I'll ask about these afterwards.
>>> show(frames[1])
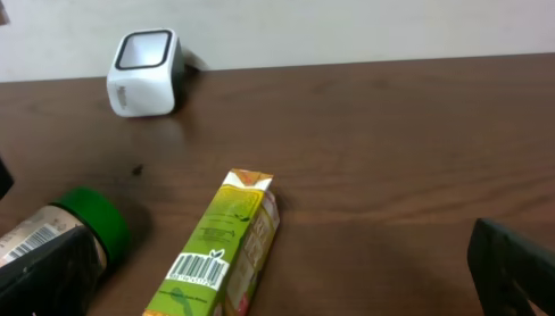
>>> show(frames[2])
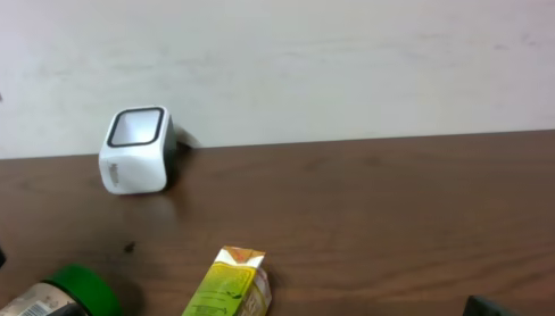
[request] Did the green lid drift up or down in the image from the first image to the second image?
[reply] down
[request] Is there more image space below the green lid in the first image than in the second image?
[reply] yes
